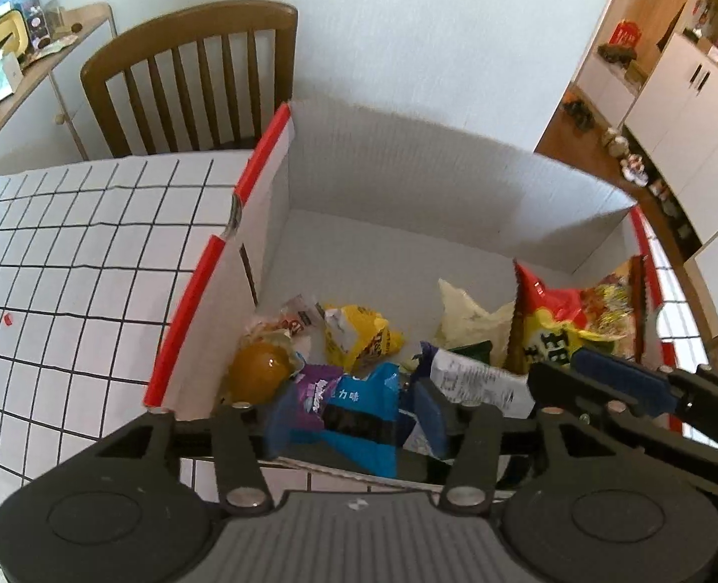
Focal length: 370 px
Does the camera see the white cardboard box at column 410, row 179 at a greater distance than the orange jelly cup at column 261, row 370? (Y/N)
Y.
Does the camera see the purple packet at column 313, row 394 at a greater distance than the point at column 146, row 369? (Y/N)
N.
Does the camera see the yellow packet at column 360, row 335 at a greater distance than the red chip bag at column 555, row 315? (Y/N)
Y.
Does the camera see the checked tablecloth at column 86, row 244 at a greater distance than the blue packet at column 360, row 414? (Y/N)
Y.
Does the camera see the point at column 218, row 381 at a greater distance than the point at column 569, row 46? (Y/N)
N.
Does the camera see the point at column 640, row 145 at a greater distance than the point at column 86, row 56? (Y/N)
Y.
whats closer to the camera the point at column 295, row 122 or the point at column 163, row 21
The point at column 295, row 122 is in front.
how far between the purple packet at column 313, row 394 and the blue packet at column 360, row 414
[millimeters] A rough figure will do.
It comes to 28 mm.
